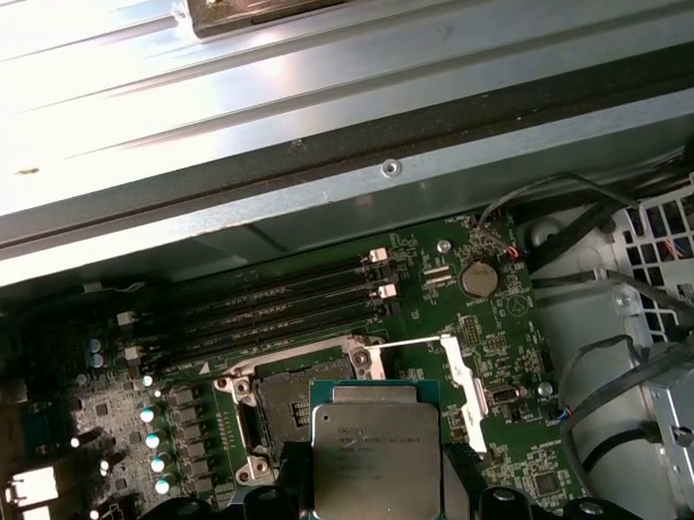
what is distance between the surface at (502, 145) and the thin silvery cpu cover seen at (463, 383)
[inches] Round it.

roughly 5 inches

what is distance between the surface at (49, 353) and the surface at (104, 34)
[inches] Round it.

roughly 8 inches

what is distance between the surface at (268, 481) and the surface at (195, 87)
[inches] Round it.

roughly 10 inches

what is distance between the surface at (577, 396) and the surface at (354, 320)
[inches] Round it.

roughly 6 inches

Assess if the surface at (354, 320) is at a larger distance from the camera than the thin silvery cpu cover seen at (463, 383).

Yep

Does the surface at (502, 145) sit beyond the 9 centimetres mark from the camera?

Yep

